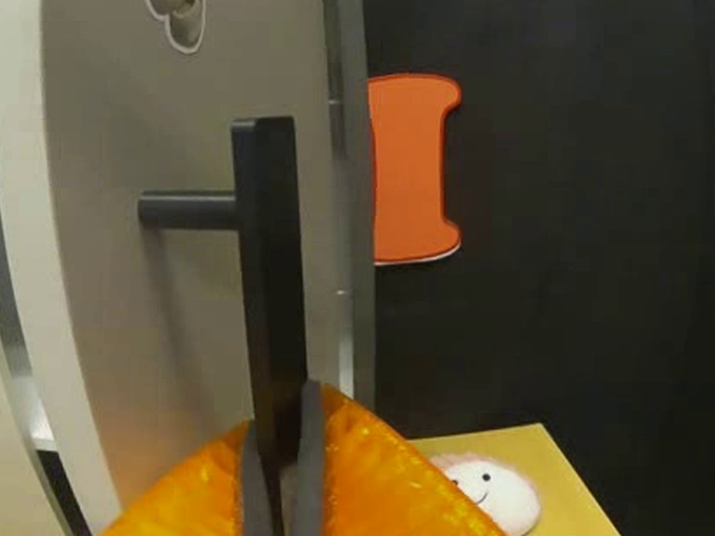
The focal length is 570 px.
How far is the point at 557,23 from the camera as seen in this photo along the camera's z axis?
752 millimetres

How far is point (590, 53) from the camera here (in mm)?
770

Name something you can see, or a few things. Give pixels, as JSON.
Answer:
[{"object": "small round toy", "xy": [493, 493]}]

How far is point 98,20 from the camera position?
0.326 feet

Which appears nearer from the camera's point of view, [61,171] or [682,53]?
[61,171]

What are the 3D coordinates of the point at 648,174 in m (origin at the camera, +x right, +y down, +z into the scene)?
(0.491, -0.154, 0.831)

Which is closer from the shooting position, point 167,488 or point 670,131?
point 167,488

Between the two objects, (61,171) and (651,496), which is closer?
(61,171)

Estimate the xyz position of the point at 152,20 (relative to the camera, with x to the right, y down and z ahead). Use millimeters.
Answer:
(-50, -69, 119)

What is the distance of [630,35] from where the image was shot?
76.9 cm

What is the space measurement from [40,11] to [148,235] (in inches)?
2.56

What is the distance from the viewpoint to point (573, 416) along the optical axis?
93.9 cm

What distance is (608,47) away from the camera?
2.528 feet

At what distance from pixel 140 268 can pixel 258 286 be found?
34mm

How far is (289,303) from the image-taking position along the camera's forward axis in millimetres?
121

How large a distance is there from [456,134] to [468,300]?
285 mm

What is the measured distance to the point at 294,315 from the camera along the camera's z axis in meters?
0.125

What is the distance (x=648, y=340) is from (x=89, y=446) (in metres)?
0.999
